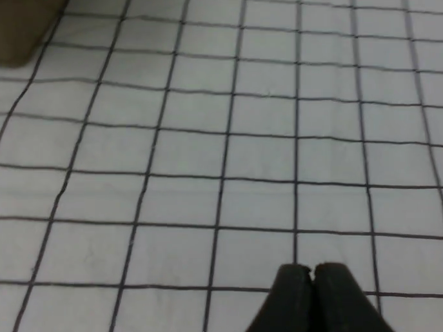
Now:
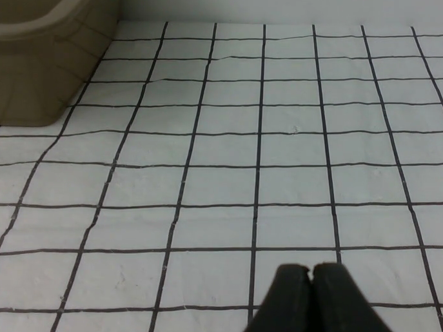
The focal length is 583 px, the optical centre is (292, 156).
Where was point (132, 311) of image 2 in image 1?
[99, 287]
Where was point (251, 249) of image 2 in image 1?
[214, 227]
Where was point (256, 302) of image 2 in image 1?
[216, 283]
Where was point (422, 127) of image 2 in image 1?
[392, 98]
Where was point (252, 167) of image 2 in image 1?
[222, 134]
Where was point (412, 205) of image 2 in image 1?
[369, 187]
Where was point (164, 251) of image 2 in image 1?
[132, 225]
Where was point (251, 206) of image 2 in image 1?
[217, 179]
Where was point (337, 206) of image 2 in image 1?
[299, 184]
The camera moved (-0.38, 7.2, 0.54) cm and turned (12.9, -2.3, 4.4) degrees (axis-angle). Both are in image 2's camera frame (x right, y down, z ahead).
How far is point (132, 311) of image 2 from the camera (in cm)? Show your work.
Same point in image 1: (99, 287)
Lens distortion: small
With the camera's turn undone = (99, 287) rotated by (-12.9, 2.3, -4.4) degrees = (126, 447)
Shift in y = 447 - 311 = 136 px
Pixels from centre = 447 - 156 = 291 px
Depth = (focal length × move down - pixels from centre × move ahead) / shift = (583 × 7.2 - 291 × 0.54) / 136 = (4197.6 - 157.14) / 136 = 4040.46 / 136 = 29.7 cm
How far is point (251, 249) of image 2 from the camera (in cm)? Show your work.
Same point in image 1: (214, 227)
Lens distortion: small
With the camera's turn undone = (214, 227) rotated by (-12.9, 2.3, -4.4) degrees = (245, 371)
Shift in y = 371 - 249 = 122 px
Pixels from centre = 371 - 156 = 215 px
Depth = (focal length × move down - pixels from centre × move ahead) / shift = (583 × 7.2 - 215 × 0.54) / 122 = (4197.6 - 116.1) / 122 = 4081.5 / 122 = 33.5 cm
